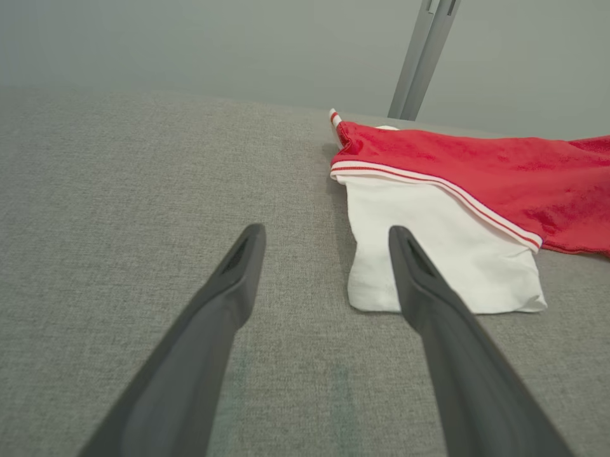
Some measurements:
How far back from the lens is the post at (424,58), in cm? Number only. 62.2
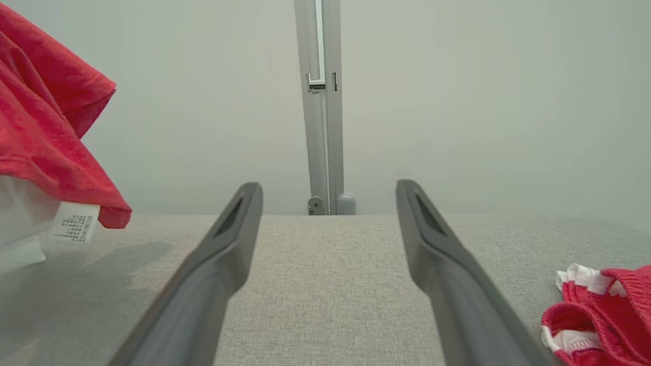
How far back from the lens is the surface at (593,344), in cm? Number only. 24.1
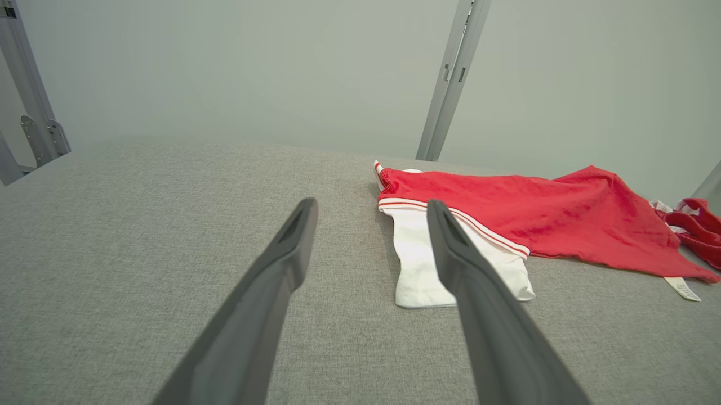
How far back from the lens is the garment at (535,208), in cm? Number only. 31.6
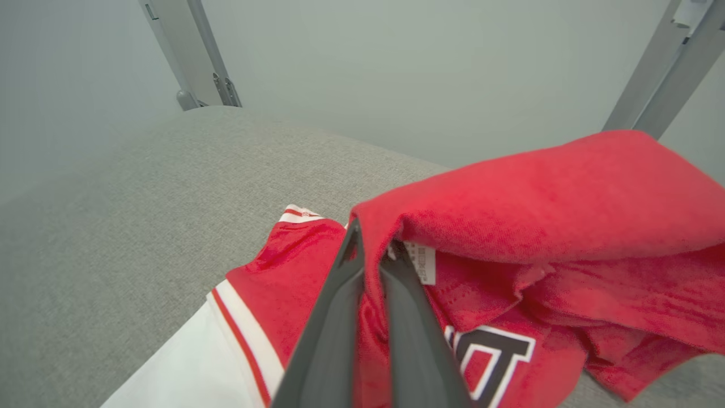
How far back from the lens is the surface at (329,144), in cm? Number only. 34.0
